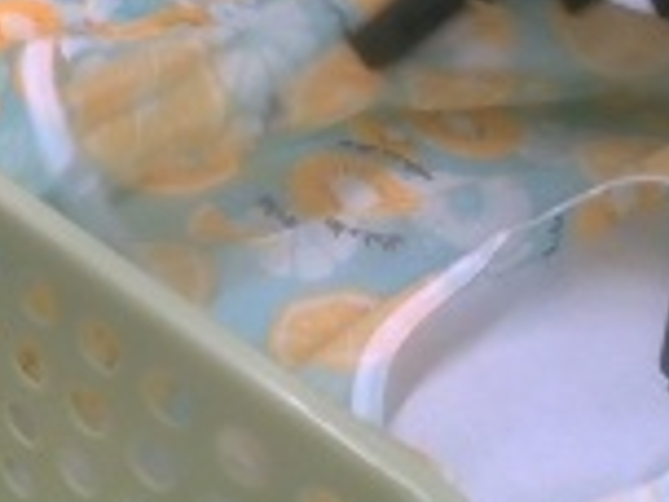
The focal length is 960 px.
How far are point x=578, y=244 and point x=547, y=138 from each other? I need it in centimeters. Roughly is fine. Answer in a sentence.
distance from point x=578, y=244 to point x=547, y=138 is roughly 6 centimetres
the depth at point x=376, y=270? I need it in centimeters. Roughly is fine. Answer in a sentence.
The photo places point x=376, y=270 at a depth of 30 centimetres.
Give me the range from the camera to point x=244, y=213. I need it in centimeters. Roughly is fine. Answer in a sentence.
In camera coordinates, point x=244, y=213 has a depth of 30 centimetres.
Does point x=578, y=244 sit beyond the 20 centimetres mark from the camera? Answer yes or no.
Yes
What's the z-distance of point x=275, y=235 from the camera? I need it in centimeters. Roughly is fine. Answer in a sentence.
Point x=275, y=235 lies at roughly 30 centimetres from the camera.
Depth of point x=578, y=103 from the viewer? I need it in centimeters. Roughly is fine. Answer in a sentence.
The camera is separated from point x=578, y=103 by 39 centimetres.
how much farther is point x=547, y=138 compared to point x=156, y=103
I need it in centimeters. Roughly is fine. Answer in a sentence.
The distance from the camera to point x=547, y=138 exceeds that to point x=156, y=103 by 8 centimetres.
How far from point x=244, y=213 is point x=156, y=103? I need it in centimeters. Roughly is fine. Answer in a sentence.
Between point x=156, y=103 and point x=244, y=213, the distance is 4 centimetres.
